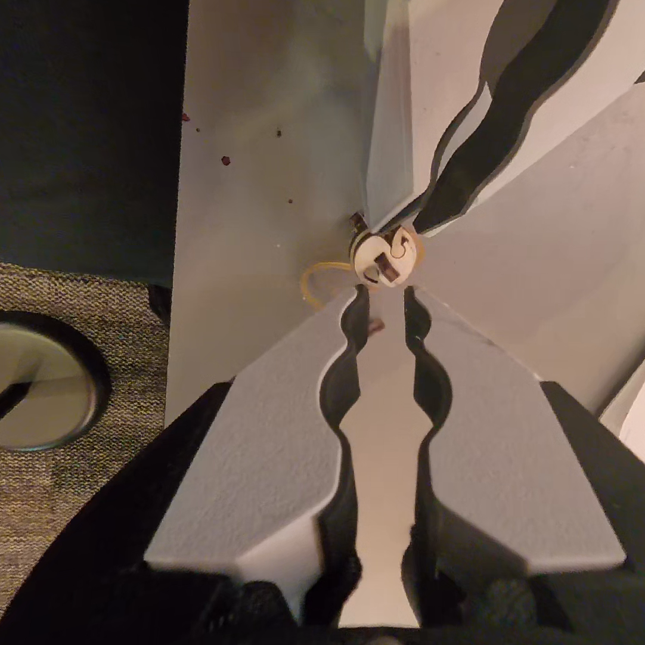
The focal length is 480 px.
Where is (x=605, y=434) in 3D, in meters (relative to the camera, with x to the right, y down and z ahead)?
(0.050, 0.019, 0.077)

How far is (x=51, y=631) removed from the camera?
60mm

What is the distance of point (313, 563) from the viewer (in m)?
0.070

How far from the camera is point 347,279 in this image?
7.03 inches

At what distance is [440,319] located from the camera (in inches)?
4.40

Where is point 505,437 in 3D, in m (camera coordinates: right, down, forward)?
(0.032, 0.020, 0.078)

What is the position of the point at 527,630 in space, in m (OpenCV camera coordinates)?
(0.023, 0.034, 0.049)

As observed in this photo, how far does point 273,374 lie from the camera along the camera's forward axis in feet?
0.322

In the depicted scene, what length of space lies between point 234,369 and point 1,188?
0.123 m

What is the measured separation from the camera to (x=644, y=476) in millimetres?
68

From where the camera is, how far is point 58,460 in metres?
0.919

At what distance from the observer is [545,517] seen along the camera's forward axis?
0.065 metres

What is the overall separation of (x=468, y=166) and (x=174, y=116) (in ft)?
0.423

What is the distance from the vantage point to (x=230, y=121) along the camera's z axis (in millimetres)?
160
